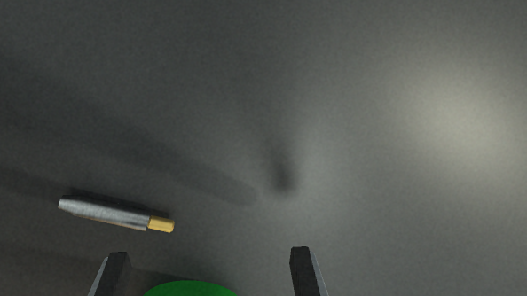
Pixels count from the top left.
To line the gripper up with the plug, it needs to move 1.6 in left.
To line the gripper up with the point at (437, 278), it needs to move 4.7 in right.
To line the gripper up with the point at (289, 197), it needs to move 1.3 in right.
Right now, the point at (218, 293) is 2.3 in from the gripper tips.
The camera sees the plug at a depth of 5.1 in.
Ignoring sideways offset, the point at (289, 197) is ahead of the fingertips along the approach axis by 0.8 in.
